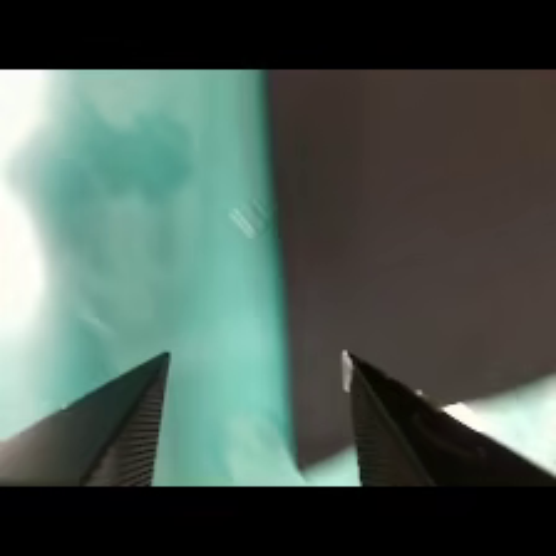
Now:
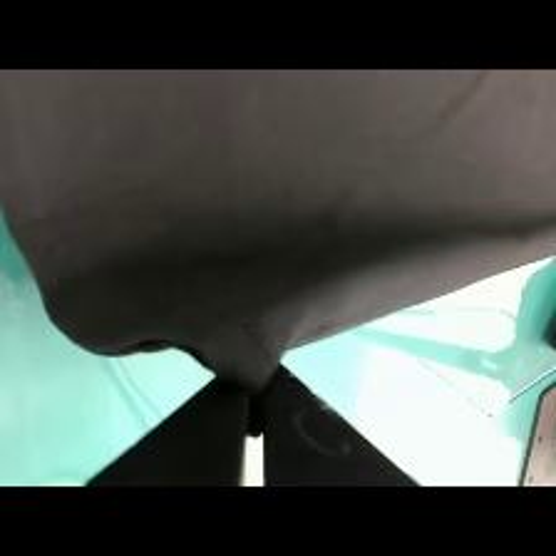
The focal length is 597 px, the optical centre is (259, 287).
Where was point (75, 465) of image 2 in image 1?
[267, 415]
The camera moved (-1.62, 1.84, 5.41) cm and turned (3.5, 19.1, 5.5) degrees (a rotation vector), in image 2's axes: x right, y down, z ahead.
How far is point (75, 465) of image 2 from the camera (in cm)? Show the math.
In image 1: (267, 415)
Lens distortion: small
With the camera's turn undone = (267, 415) rotated by (-3.5, -19.1, -5.5) degrees = (75, 470)
Disparity in y = 470 - 465 = 5 px, too small to triangulate
Depth by eye ≈ 25.2 cm
